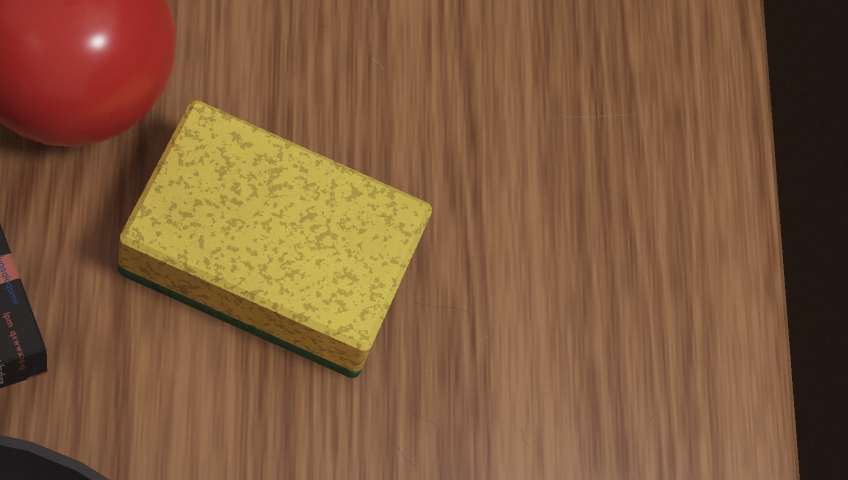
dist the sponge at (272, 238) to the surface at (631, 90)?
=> 155 millimetres.
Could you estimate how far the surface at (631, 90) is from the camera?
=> 707 millimetres.
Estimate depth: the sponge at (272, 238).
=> 629 millimetres.
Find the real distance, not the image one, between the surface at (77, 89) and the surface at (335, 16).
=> 119 millimetres.
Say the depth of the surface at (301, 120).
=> 681 millimetres.
